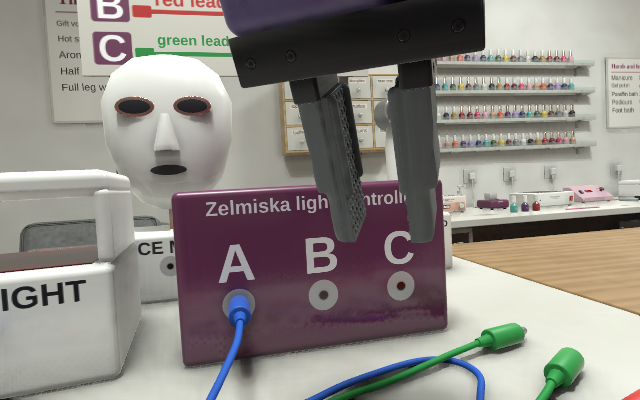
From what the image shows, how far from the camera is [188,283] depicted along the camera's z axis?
259mm

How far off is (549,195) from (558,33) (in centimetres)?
108.8

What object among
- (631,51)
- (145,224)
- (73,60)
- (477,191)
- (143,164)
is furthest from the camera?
(631,51)

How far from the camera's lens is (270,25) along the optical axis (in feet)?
0.482

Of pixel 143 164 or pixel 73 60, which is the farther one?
pixel 73 60

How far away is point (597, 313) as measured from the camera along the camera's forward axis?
32.3cm

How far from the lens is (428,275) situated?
0.297 m

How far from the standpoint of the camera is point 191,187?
0.460 meters

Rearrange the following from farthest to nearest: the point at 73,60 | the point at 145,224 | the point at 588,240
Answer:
the point at 73,60 > the point at 145,224 > the point at 588,240

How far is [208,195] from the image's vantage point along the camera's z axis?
0.856ft

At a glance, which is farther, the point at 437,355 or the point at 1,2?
the point at 1,2

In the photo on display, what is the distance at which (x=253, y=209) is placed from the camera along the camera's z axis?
26.7cm

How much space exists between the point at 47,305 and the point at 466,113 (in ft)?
7.564

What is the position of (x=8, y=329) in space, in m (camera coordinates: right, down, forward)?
(-0.187, 0.078, 0.233)

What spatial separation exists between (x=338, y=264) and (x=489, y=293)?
200 mm

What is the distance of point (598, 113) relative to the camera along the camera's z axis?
7.915 feet

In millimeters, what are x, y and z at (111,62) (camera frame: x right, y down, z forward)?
(-296, -195, 549)

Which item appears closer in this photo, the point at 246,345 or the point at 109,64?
the point at 246,345

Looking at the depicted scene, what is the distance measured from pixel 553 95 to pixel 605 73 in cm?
39.8

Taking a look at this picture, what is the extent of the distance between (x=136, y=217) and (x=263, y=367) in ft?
5.280

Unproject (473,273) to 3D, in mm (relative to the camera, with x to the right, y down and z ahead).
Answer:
(189, 91, 477)

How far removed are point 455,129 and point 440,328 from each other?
2099 mm

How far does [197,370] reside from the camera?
259 millimetres
